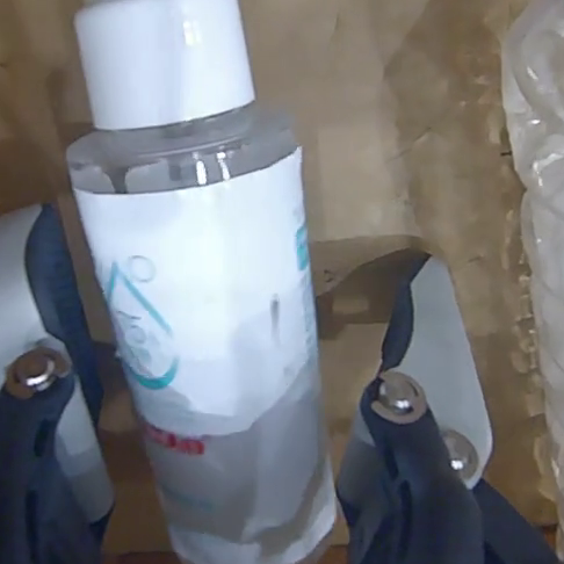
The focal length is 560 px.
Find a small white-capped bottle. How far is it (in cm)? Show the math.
Location: (187, 180)
Opposite edges: (78, 204), (297, 143)
Apparent size = √((297 − 78)² + (204 − 143)²) = 227 px
Actual size ≈ 4.0 cm
Depth = focal length × actual size ÷ apparent size = 560 × 4.0 ÷ 227 = 9.9 cm
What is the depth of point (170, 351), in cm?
10.4
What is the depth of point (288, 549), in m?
0.124
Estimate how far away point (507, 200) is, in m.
0.136
